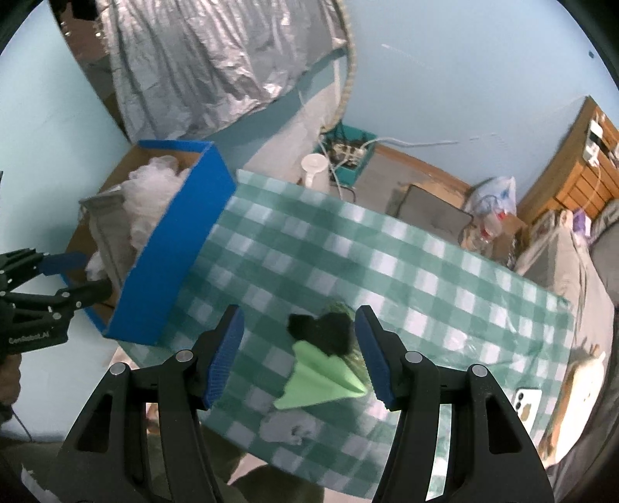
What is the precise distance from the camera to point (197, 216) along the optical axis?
327 millimetres

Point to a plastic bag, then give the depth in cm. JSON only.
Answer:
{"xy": [495, 197], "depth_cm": 83.2}

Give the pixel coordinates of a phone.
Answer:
(528,402)

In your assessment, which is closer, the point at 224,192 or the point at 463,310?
the point at 463,310

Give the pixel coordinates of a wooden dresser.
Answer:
[573, 182]

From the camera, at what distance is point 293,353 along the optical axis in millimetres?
281

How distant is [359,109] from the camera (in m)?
1.11

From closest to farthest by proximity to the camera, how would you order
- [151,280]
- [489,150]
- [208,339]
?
1. [208,339]
2. [151,280]
3. [489,150]

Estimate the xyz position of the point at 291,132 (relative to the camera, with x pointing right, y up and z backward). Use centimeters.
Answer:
(-3.7, 51.7, -96.0)

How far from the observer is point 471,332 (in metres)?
0.25

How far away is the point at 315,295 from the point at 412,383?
0.815 feet

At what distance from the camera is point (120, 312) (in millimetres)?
222

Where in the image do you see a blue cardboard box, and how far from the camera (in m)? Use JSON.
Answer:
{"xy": [170, 248], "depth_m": 0.290}

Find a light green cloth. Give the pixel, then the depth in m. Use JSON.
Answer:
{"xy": [325, 380], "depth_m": 0.228}

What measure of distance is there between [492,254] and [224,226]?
111.8 cm

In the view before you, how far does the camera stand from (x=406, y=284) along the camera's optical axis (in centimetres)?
29.8

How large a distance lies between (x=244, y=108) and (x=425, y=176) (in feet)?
3.67

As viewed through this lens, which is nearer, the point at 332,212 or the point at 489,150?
the point at 332,212

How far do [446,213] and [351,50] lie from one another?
0.82 meters

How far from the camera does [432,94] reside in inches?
31.31

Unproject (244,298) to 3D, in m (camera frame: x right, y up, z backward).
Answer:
(-0.077, -0.067, -0.319)

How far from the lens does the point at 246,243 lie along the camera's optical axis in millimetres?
355

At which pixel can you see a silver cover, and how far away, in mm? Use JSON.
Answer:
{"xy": [217, 65], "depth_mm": 411}
